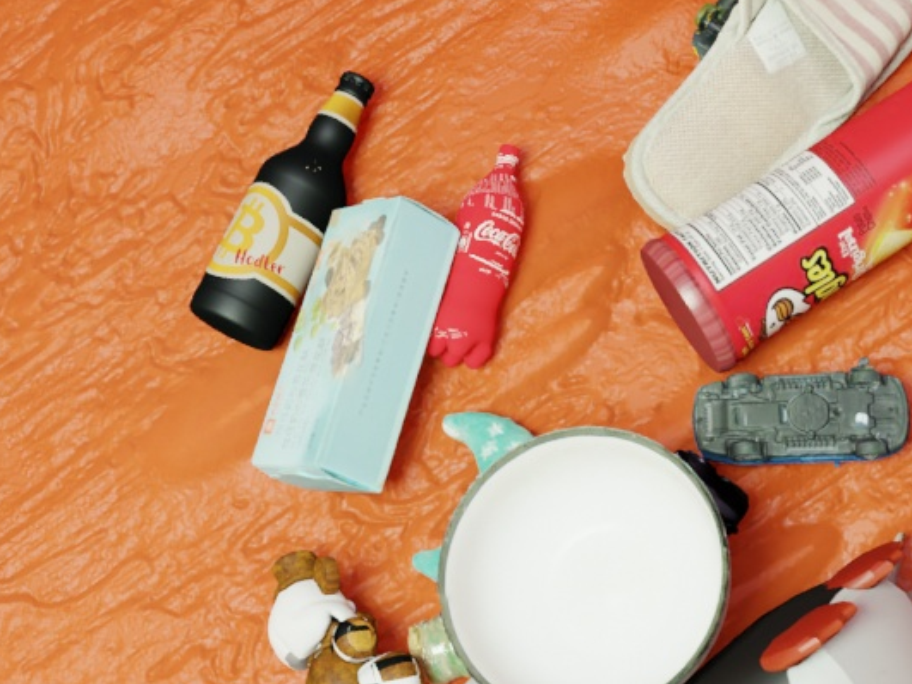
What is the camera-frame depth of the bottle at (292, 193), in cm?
98.4
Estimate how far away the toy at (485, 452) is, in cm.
92.5
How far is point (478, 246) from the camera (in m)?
0.94
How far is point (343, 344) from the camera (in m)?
0.91
